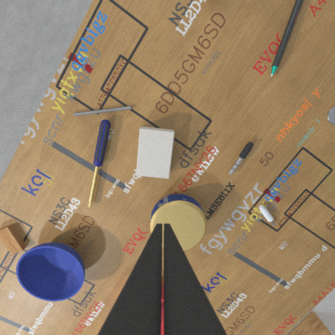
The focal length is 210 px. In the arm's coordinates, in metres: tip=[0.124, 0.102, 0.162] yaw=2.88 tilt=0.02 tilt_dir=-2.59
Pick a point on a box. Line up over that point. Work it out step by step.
Box: pixel (155, 152)
Where the gripper would land: (161, 158)
Error right in the picture ~ -0.008 m
Error up in the picture ~ 0.008 m
Picture right, in the arm's axes = (cos(yaw), sin(yaw)) = (cos(2.88), sin(2.88)) = (-0.966, 0.259)
Picture up, in the arm's axes = (-sin(yaw), cos(yaw)) = (-0.259, -0.966)
Move = error right * picture right + error up * picture up = -0.008 * (-0.966, 0.259) + 0.008 * (-0.259, -0.966) = (0.006, -0.010) m
Goal = tip + move = (0.124, 0.102) + (0.006, -0.010) = (0.130, 0.092) m
Length of the move = sqrt(0.006**2 + (-0.010)**2) = 0.012 m
Lined up before the move (within 0.02 m)? 0.012 < 0.02, so yes
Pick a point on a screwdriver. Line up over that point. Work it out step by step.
Screwdriver: pixel (99, 153)
Where the gripper would land: (161, 158)
Error right in the picture ~ -0.088 m
Error up in the picture ~ 0.002 m
Picture right, in the arm's axes = (cos(yaw), sin(yaw)) = (cos(2.88), sin(2.88)) = (-0.966, 0.259)
Picture up, in the arm's axes = (-sin(yaw), cos(yaw)) = (-0.259, -0.966)
Move = error right * picture right + error up * picture up = -0.088 * (-0.966, 0.259) + 0.002 * (-0.259, -0.966) = (0.084, -0.025) m
Goal = tip + move = (0.124, 0.102) + (0.084, -0.025) = (0.208, 0.077) m
Length of the move = sqrt(0.084**2 + (-0.025)**2) = 0.088 m
Lined up before the move (within 0.02 m)? 0.088 >= 0.02, so no
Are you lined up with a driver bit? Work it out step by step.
Driver bit: pixel (102, 110)
Where the gripper would land: (161, 158)
Error right in the picture ~ -0.082 m
Error up in the picture ~ 0.061 m
Picture right, in the arm's axes = (cos(yaw), sin(yaw)) = (cos(2.88), sin(2.88)) = (-0.966, 0.259)
Picture up, in the arm's axes = (-sin(yaw), cos(yaw)) = (-0.259, -0.966)
Move = error right * picture right + error up * picture up = -0.082 * (-0.966, 0.259) + 0.061 * (-0.259, -0.966) = (0.063, -0.080) m
Goal = tip + move = (0.124, 0.102) + (0.063, -0.080) = (0.187, 0.022) m
Length of the move = sqrt(0.063**2 + (-0.080)**2) = 0.102 m
Lined up (within 0.02 m)? 0.102 >= 0.02, so no
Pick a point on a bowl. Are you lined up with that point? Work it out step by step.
Bowl: pixel (51, 272)
Where the gripper would land: (161, 158)
Error right in the picture ~ -0.185 m
Error up in the picture ~ -0.205 m
Picture right, in the arm's axes = (cos(yaw), sin(yaw)) = (cos(2.88), sin(2.88)) = (-0.966, 0.259)
Picture up, in the arm's axes = (-sin(yaw), cos(yaw)) = (-0.259, -0.966)
Move = error right * picture right + error up * picture up = -0.185 * (-0.966, 0.259) + (-0.205) * (-0.259, -0.966) = (0.232, 0.150) m
Goal = tip + move = (0.124, 0.102) + (0.232, 0.150) = (0.356, 0.252) m
Length of the move = sqrt(0.232**2 + 0.150**2) = 0.276 m
Lined up (within 0.02 m)? 0.276 >= 0.02, so no
